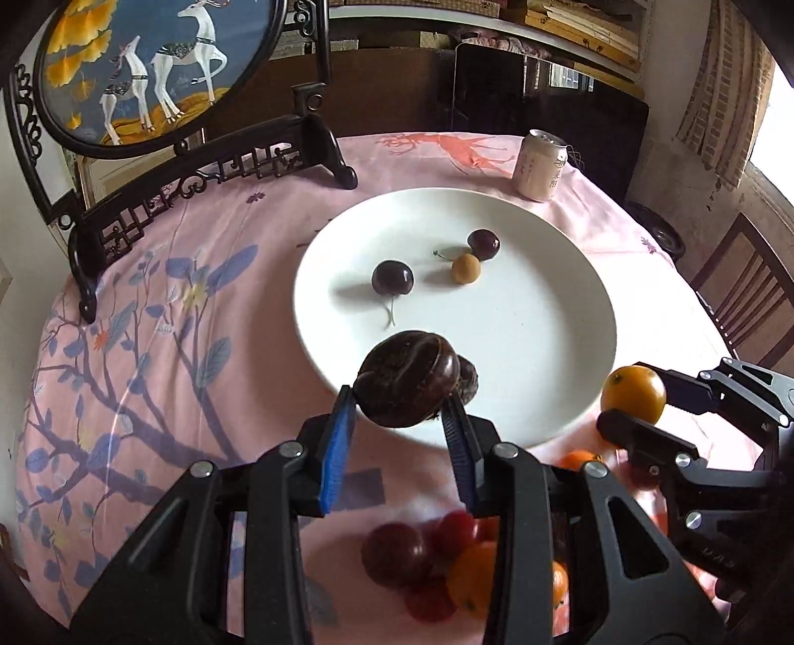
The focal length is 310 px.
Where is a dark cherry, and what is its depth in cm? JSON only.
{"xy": [484, 242], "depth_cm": 25.7}
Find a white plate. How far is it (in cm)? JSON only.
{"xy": [533, 325], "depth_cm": 23.2}
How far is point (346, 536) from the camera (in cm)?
14.0
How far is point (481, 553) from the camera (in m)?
0.100
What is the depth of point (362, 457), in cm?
17.1
